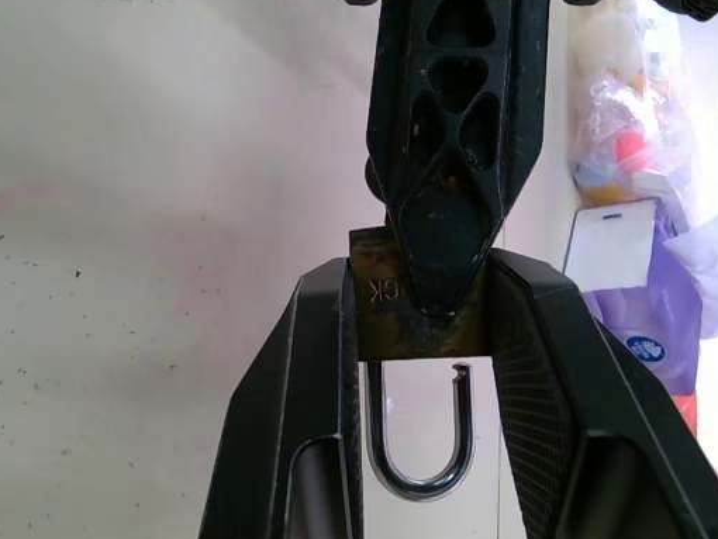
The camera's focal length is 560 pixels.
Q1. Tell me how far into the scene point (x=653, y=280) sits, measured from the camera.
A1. 35.9 cm

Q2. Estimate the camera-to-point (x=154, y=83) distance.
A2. 15.2 cm

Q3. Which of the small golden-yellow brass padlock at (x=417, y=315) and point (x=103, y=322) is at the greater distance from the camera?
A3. Point (x=103, y=322)

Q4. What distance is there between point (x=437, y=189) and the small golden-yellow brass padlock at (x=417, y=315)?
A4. 2.1 cm

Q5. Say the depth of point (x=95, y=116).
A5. 13.7 cm

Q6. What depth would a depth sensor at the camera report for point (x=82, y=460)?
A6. 12.3 cm

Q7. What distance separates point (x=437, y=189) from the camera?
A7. 9.1 cm

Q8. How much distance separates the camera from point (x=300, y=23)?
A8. 20.7 cm

